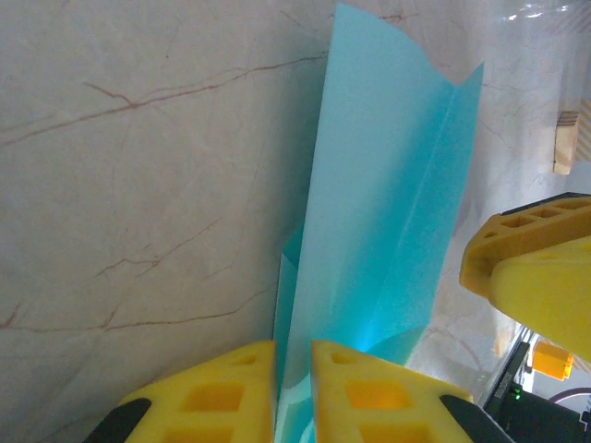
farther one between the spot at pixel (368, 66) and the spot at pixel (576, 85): The spot at pixel (576, 85).
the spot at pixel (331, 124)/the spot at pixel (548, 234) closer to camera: The spot at pixel (331, 124).
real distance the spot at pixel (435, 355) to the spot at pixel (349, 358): 6.1 in.
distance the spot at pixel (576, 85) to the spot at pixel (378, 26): 17.9 in.
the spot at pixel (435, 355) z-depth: 8.2 in.
